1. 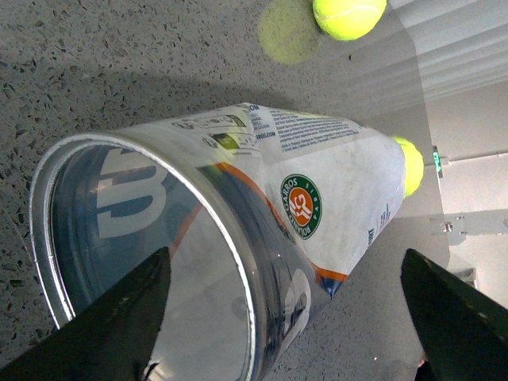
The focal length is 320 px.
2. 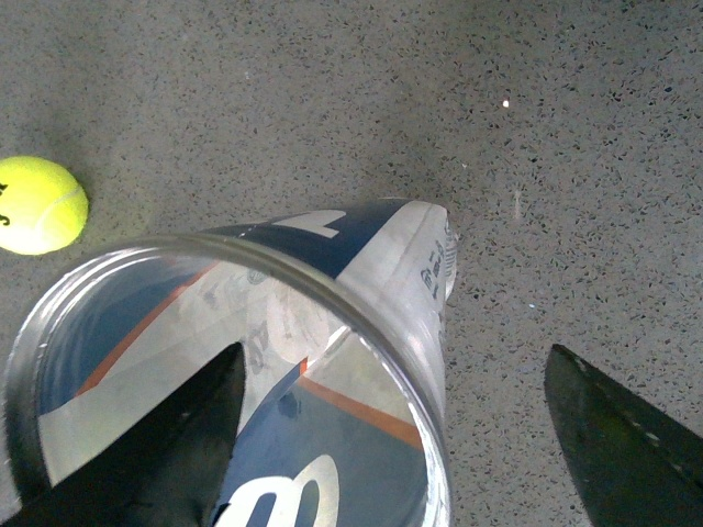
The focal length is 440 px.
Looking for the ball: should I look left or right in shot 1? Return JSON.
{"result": "right"}
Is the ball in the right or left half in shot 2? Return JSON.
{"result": "left"}
